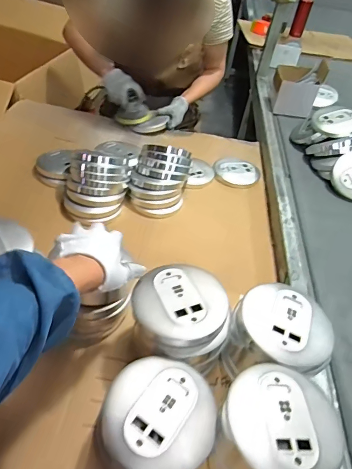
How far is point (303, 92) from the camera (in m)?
1.125
